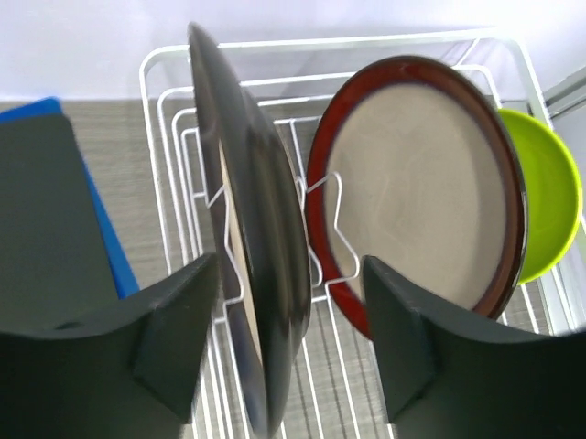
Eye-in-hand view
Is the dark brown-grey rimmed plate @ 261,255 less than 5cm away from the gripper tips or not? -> yes
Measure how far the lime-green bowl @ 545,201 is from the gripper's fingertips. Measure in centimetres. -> roughly 22.8cm
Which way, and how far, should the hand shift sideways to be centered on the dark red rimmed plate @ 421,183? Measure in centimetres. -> right by 8.5cm
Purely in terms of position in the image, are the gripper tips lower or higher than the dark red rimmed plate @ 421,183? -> lower
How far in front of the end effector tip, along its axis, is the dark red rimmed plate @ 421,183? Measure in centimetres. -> roughly 8.4cm
